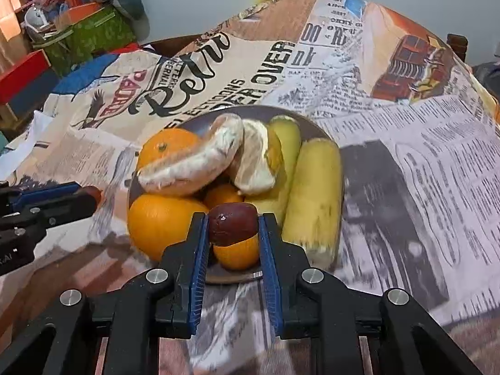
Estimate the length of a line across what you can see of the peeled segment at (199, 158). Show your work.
True span ≈ 8.3 cm
Edge pixels: (150, 192), (243, 129)
Span in pixels = √((243 - 150)² + (192 - 129)²) = 112 px
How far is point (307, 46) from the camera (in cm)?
47.0
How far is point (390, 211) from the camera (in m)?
0.20
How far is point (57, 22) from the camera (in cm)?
127.2
